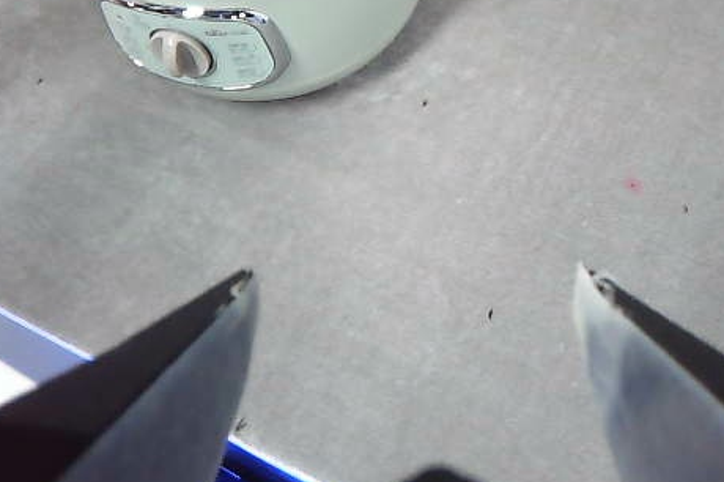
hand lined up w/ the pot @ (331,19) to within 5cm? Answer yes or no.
no
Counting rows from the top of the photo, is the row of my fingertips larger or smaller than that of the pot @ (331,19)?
larger
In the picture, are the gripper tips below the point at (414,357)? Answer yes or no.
no
